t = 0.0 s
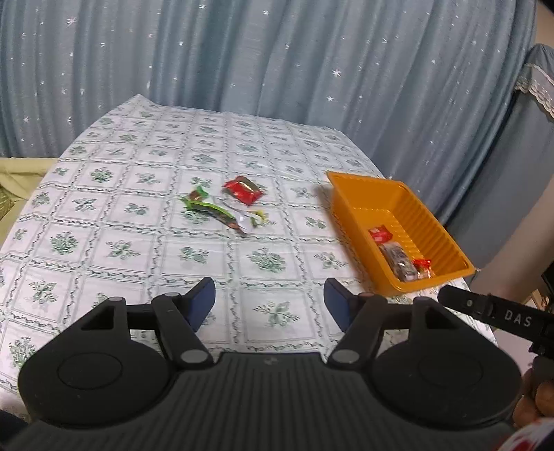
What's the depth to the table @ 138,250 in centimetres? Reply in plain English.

From the lens, the table @ 138,250 is about 31.9 centimeters away.

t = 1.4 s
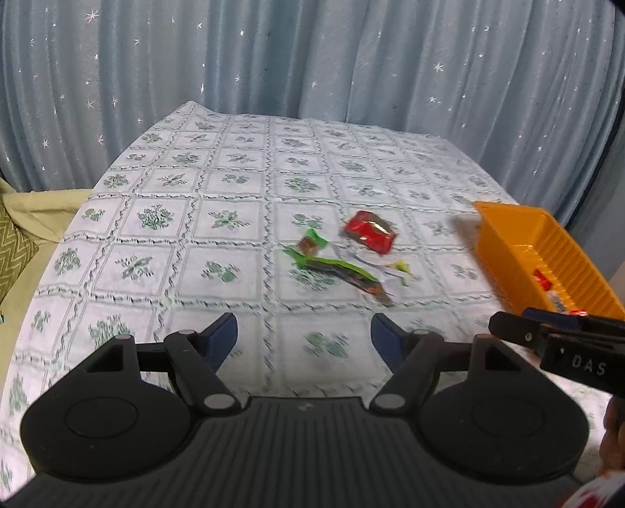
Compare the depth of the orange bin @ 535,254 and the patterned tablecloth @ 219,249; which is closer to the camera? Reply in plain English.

For the orange bin @ 535,254 versus the patterned tablecloth @ 219,249, closer to the camera is the patterned tablecloth.

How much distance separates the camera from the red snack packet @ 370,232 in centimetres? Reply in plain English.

From the viewpoint of this photo, the red snack packet @ 370,232 is 34.5 centimeters away.

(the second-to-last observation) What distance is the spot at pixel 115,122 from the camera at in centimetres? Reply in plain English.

The camera sees the spot at pixel 115,122 at a depth of 58.4 centimeters.

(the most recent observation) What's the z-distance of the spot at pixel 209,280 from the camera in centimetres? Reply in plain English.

Looking through the camera, the spot at pixel 209,280 is about 28.8 centimeters away.

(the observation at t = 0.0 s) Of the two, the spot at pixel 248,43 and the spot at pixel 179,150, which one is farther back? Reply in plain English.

Out of the spot at pixel 248,43 and the spot at pixel 179,150, the one further from the camera is the spot at pixel 248,43.

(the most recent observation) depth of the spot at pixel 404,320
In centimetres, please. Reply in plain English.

The camera sees the spot at pixel 404,320 at a depth of 28.1 centimeters.

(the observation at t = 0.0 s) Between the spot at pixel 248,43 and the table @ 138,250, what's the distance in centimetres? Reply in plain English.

Going straight from the spot at pixel 248,43 to the table @ 138,250 covers 70.0 centimeters.

